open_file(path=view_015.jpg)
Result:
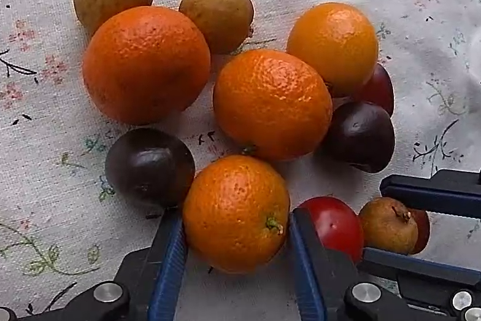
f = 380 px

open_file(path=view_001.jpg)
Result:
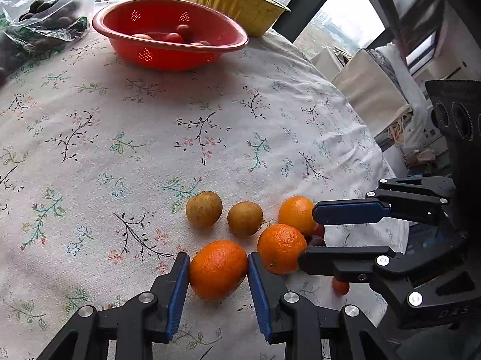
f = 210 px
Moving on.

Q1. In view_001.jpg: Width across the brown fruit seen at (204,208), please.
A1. My estimate is 3 centimeters.

